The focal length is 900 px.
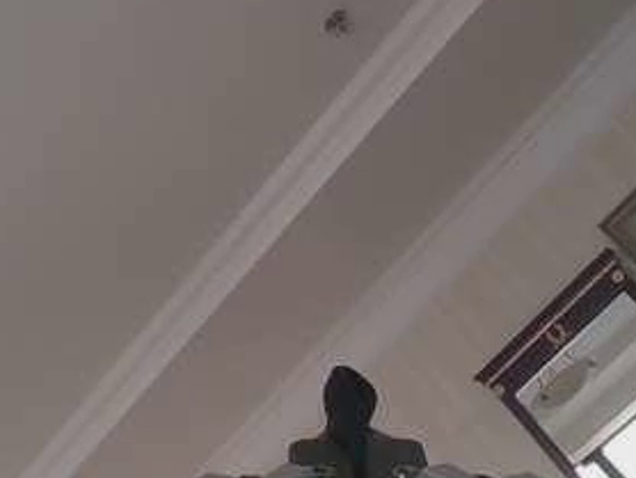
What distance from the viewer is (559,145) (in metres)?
3.63

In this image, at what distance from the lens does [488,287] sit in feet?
12.21

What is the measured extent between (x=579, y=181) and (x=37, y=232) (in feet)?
6.93

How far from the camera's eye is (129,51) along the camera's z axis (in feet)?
7.44

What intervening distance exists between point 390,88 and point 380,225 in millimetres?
720

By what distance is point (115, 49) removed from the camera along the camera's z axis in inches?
88.25

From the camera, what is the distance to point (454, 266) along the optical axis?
380.4 centimetres

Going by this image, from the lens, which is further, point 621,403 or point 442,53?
point 621,403

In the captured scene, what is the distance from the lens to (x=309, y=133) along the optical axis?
2989 millimetres

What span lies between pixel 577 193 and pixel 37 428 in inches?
89.20

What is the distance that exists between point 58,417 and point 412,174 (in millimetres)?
1605

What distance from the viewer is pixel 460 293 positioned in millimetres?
3785

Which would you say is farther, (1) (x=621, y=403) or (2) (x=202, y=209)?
(1) (x=621, y=403)

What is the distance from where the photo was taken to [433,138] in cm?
326.8

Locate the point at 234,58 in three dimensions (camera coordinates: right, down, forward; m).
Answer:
(-0.234, -0.506, 2.520)

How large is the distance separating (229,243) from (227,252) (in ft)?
0.13

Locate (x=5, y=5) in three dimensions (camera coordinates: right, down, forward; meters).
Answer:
(-0.684, -0.512, 1.959)

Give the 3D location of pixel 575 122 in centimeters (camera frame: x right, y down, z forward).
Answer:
(102.9, -46.6, 360.1)

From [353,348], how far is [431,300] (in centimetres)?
41.3

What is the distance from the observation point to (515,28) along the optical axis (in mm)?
3068
